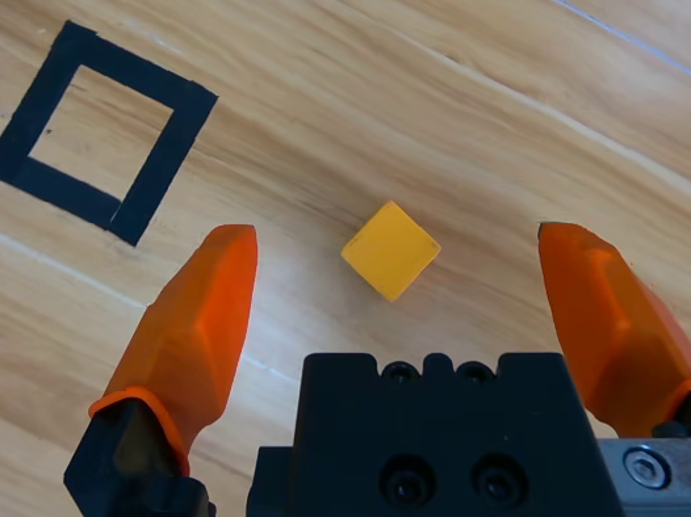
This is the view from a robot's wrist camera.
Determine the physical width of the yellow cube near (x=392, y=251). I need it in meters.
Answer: Width-wise, the yellow cube near (x=392, y=251) comes in at 0.038 meters.
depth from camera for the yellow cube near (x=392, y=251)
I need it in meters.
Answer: The yellow cube near (x=392, y=251) has a depth from the camera of 0.273 meters.
